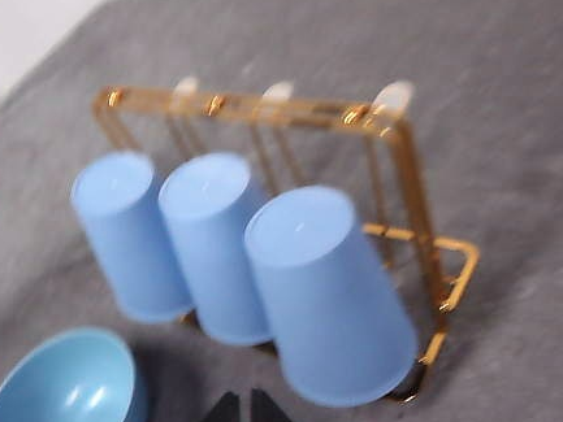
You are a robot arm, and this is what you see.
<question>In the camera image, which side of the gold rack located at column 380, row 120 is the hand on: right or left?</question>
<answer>left</answer>
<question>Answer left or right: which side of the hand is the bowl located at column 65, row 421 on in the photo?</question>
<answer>left</answer>
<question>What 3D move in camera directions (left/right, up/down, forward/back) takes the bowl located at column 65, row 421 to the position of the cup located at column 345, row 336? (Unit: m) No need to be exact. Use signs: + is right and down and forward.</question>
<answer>0.19, -0.08, -0.15</answer>
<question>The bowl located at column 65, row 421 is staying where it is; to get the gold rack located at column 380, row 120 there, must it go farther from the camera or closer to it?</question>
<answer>farther</answer>
